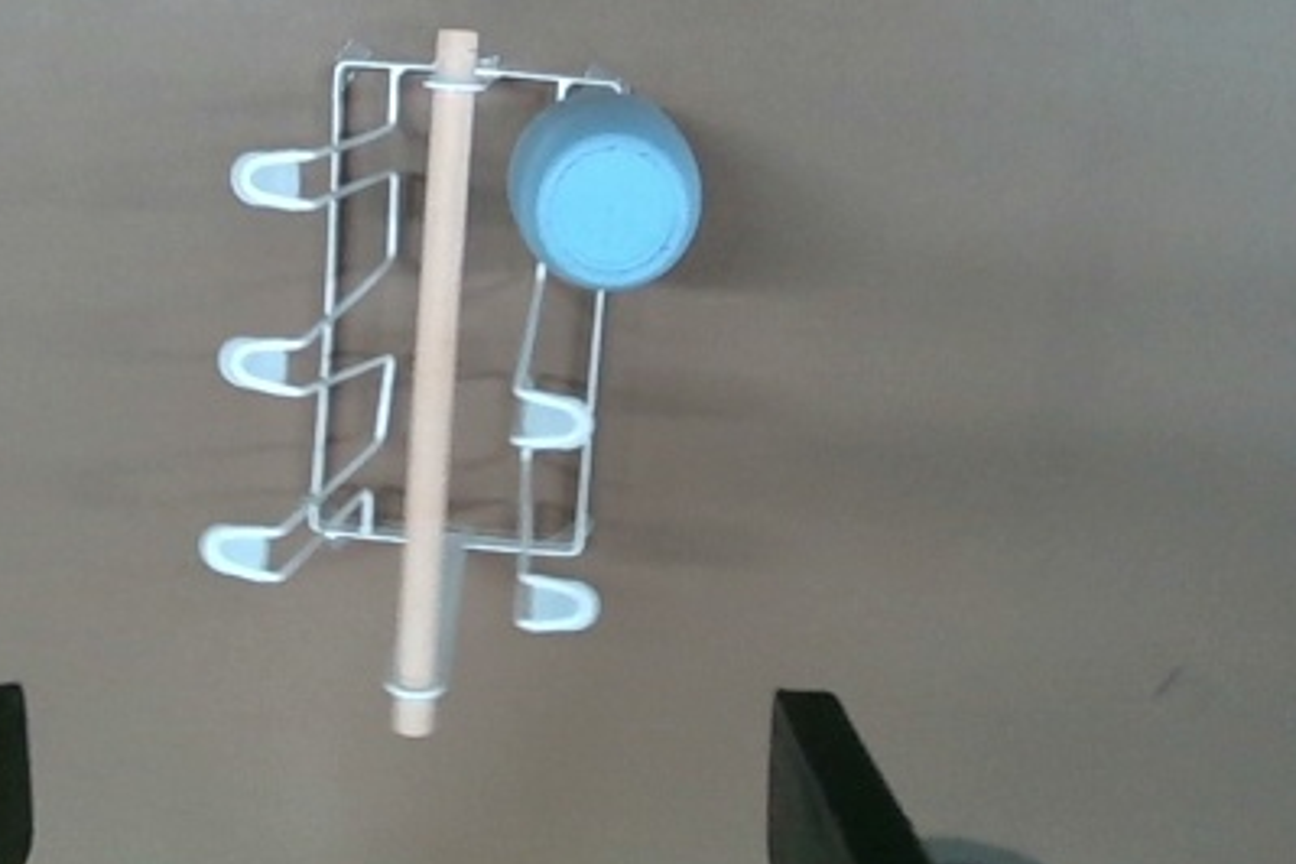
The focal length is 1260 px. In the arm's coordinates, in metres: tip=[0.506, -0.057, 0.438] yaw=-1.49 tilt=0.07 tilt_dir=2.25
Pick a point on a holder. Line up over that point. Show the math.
Holder: pixel (436, 371)
Going straight down, the gripper lands at: (514, 300)
Gap right in the picture ≈ -0.020 m
Gap up in the picture ≈ 0.001 m
Picture right, in the arm's axes = (cos(yaw), sin(yaw)) = (cos(-1.49), sin(-1.49)) = (0.081, -0.997)
Picture up, in the arm's axes = (-sin(yaw), cos(yaw)) = (0.997, 0.081)
Move = gap right × picture right + gap up × picture up = -0.020 × (0.081, -0.997) + 0.001 × (0.997, 0.081) = (-0.001, 0.020) m
Target = tip + move = (0.506, -0.057) + (-0.001, 0.020) = (0.505, -0.037) m
Distance to move = √((-0.001)² + 0.020²) = 0.02002 m
Lined up before moving (within 0.02 m)? 0.02002 ≥ 0.02, so no
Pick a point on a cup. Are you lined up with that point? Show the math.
Cup: pixel (609, 186)
Going straight down, the gripper lands at: (514, 300)
Gap right in the picture ≈ 0.039 m
Gap up in the picture ≈ 0.061 m
Picture right, in the arm's axes = (cos(yaw), sin(yaw)) = (cos(-1.49), sin(-1.49)) = (0.081, -0.997)
Picture up, in the arm's axes = (-sin(yaw), cos(yaw)) = (0.997, 0.081)
Move = gap right × picture right + gap up × picture up = 0.039 × (0.081, -0.997) + 0.061 × (0.997, 0.081) = (0.064, -0.034) m
Target = tip + move = (0.506, -0.057) + (0.064, -0.034) = (0.570, -0.091) m
Distance to move = √(0.064² + (-0.034)²) = 0.072 m
Lined up (within 0.02 m)? 0.072 ≥ 0.02, so no
